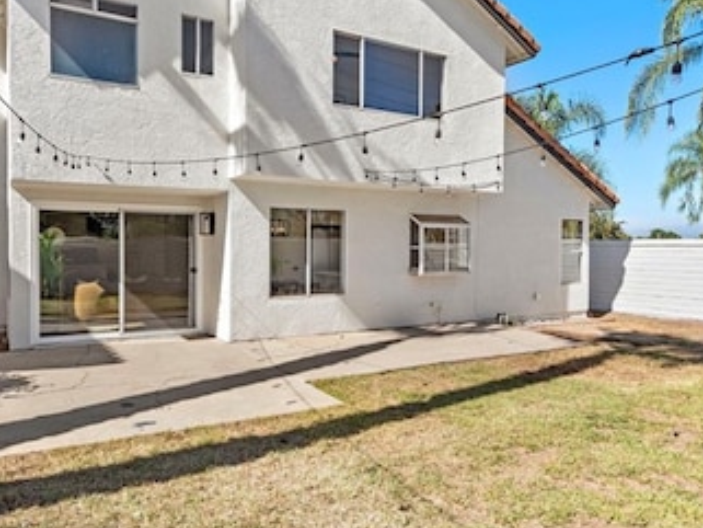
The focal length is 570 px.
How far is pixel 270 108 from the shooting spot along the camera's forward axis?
10525mm

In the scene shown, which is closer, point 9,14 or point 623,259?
point 9,14

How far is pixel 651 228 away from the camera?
29.5 metres

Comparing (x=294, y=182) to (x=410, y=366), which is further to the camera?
(x=294, y=182)

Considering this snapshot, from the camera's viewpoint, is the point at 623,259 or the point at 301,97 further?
the point at 623,259

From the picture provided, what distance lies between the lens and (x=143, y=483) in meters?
4.54

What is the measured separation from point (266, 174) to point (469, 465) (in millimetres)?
6870

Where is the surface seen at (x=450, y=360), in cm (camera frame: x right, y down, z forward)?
(164, 163, 988)

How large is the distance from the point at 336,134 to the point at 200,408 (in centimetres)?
652

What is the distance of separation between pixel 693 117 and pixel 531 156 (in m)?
9.10

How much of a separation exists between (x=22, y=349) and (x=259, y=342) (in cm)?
411

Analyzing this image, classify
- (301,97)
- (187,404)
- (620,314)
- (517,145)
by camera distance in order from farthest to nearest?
(620,314) → (517,145) → (301,97) → (187,404)

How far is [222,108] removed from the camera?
10.6m

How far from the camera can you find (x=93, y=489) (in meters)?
4.37

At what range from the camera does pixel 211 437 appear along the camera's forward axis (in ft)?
18.7

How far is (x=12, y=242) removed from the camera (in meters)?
9.33

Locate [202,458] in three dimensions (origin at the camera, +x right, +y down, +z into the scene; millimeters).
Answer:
(-1367, 1760, 5100)

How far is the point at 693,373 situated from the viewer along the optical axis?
9.46 m

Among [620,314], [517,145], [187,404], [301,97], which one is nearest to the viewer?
[187,404]

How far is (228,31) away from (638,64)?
15.5 meters

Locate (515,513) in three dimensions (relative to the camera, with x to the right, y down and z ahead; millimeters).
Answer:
(1187, 1831, 4317)

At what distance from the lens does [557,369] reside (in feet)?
31.2

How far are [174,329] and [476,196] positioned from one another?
7.84m
